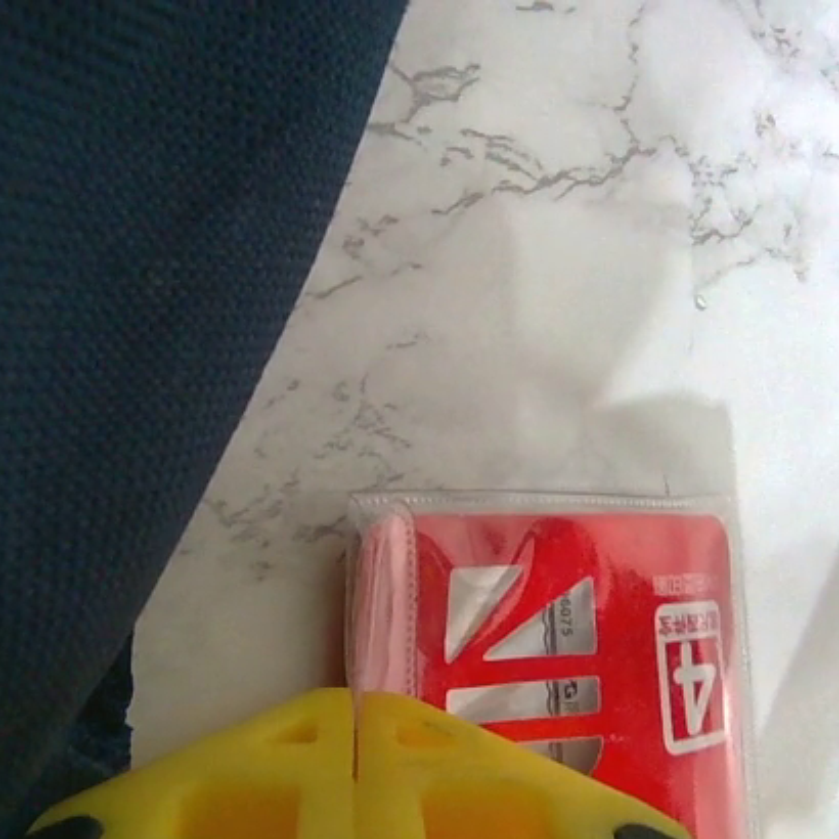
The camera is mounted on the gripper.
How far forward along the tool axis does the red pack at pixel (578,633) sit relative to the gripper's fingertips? 0.023 m
